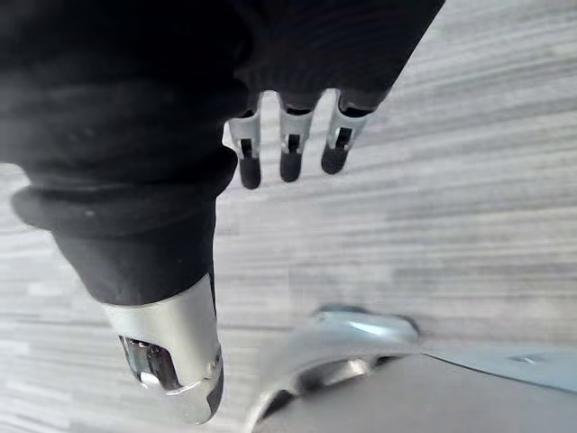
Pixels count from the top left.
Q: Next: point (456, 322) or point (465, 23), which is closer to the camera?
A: point (456, 322)
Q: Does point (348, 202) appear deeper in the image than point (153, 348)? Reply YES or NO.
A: YES
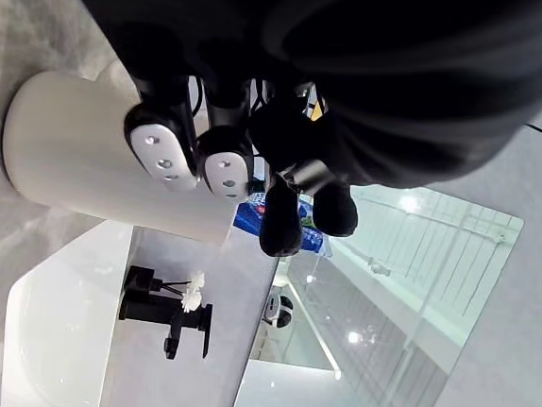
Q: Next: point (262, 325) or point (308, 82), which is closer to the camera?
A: point (308, 82)
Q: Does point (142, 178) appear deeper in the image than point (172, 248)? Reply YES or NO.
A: NO
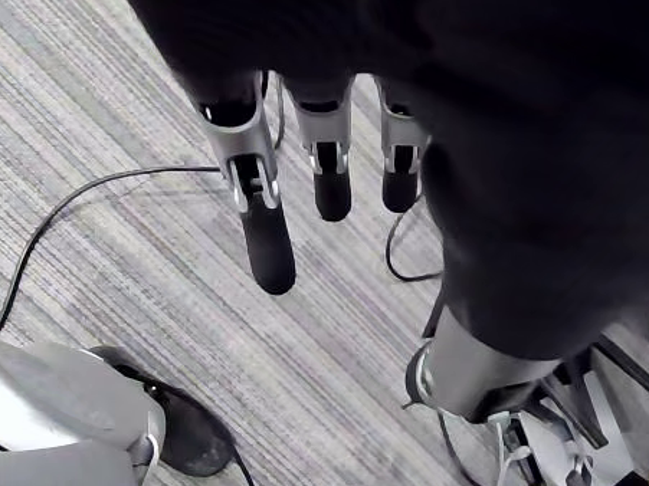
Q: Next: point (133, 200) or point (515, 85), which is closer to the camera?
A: point (515, 85)
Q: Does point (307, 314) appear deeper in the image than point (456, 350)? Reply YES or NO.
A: YES
